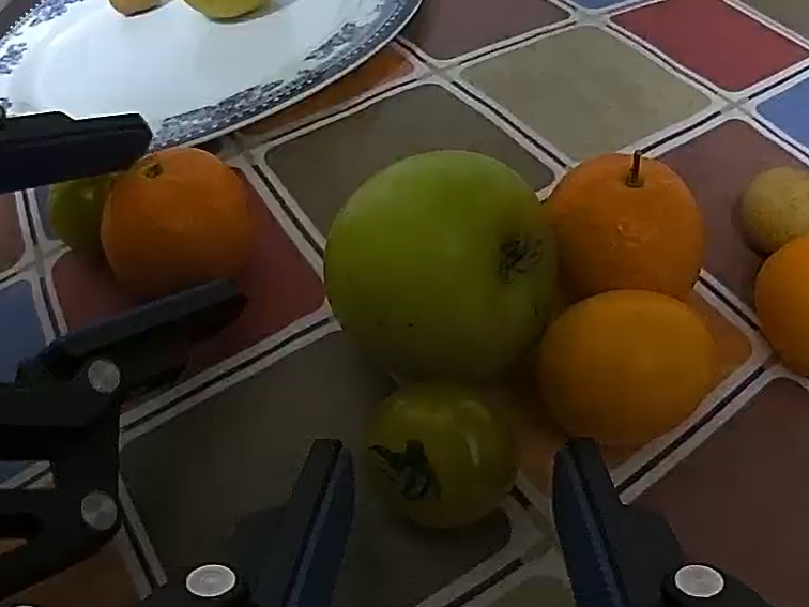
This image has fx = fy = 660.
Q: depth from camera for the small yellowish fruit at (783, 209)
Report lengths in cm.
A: 15.9
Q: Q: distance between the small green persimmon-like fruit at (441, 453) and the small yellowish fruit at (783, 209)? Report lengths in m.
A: 0.112
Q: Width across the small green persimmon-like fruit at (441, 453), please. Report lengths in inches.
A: 1.1
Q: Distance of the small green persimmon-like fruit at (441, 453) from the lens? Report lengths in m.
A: 0.115
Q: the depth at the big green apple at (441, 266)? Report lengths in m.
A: 0.122
